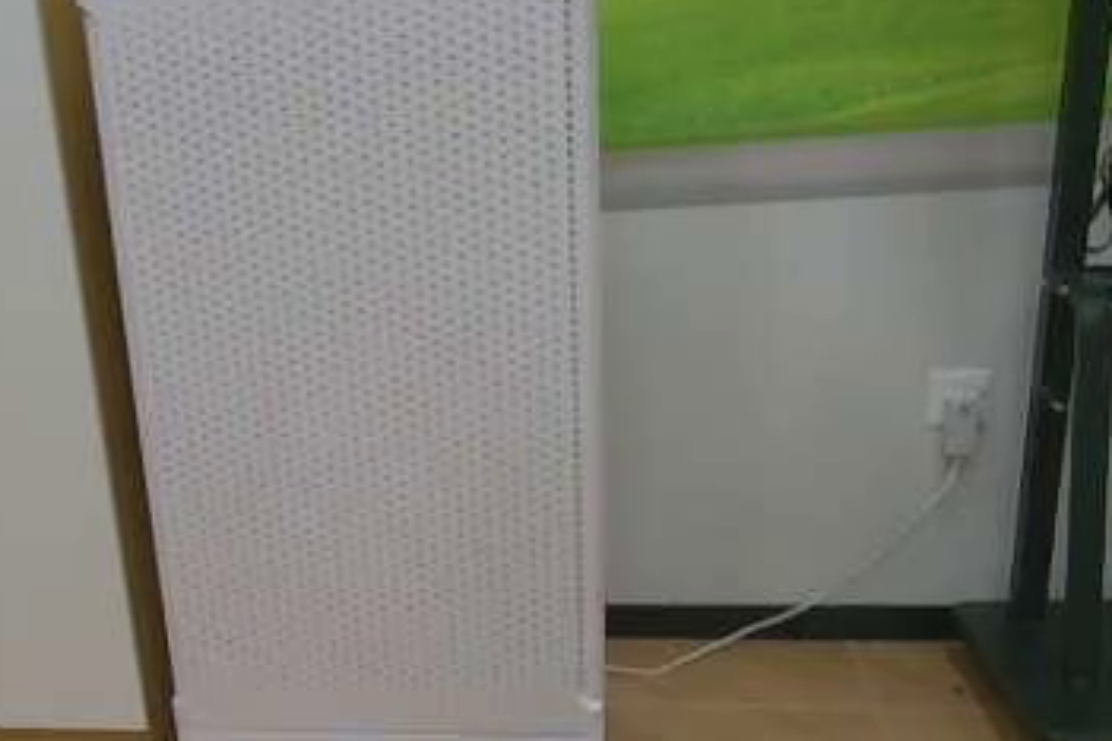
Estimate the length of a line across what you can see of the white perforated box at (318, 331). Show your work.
True size: about 54.8 cm
Edge pixels: (129, 337), (598, 323)
Apparent size = sqrt((598 - 129)^2 + (337 - 323)^2) = 469 px
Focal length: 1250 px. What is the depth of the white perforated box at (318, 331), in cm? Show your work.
Distance from the camera = focal length * true size / apparent size = 1250 * 54.8 / 469 = 146.1 cm
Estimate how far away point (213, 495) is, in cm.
153.1
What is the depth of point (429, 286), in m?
1.394
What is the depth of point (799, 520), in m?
1.947
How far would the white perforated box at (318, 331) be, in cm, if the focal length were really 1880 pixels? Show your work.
Distance from the camera = focal length * true size / apparent size = 1880 * 54.8 / 469 = 219.7 cm
